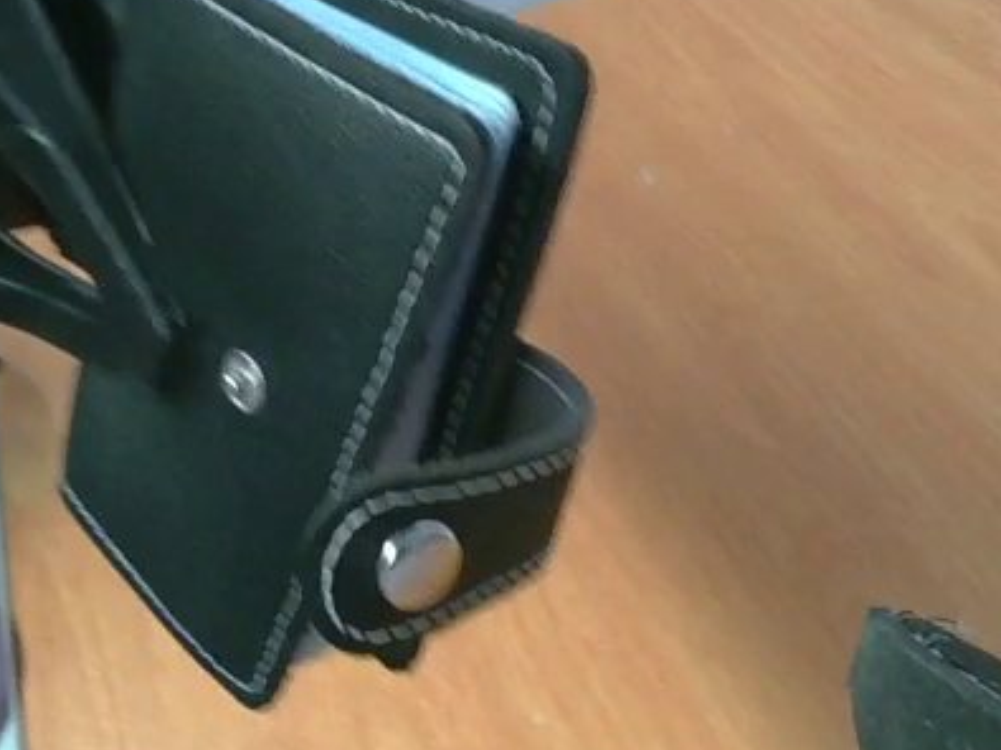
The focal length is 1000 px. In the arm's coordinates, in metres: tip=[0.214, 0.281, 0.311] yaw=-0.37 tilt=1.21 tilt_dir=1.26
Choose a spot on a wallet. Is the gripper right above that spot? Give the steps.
Wallet: at (348, 226)
Spot straight below the gripper: below the image
Gap right in the image ≈ -0.004 m
Gap up in the image ≈ 0.051 m
Image right, in the arm's axes = (cos(yaw), sin(yaw)) = (cos(-0.37), sin(-0.37)) = (0.932, -0.362)
Image up, in the arm's axes = (-sin(yaw), cos(yaw)) = (0.362, 0.932)
Move = gap right · image right + gap up · image up = -0.004 · (0.932, -0.362) + 0.051 · (0.362, 0.932) = (0.015, 0.049) m
Goal = tip + move = (0.214, 0.281) + (0.015, 0.049) = (0.229, 0.330) m
Length of the move = √(0.015² + 0.049²) = 0.051 m
Lined up (within 0.02 m)? 0.051 ≥ 0.02, so no
